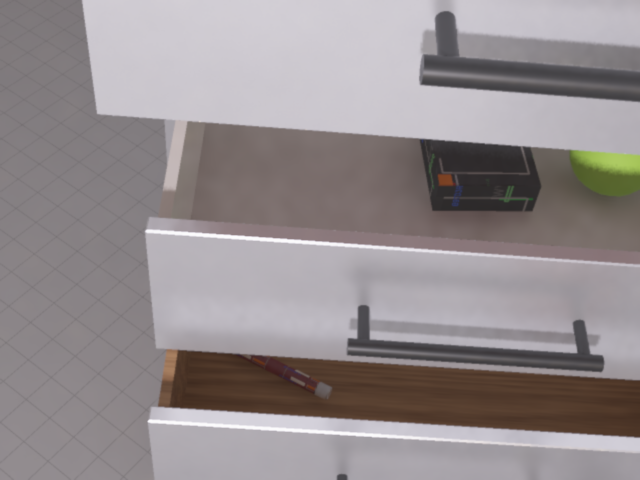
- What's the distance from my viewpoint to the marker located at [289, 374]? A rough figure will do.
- 808 mm
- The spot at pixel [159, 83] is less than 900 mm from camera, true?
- yes
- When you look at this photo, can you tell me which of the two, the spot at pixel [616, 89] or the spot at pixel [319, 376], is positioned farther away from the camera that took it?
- the spot at pixel [319, 376]
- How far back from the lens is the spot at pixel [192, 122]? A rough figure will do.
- 702 mm
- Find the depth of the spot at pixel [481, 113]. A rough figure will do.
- 399 mm
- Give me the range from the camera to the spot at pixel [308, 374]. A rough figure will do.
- 822 mm
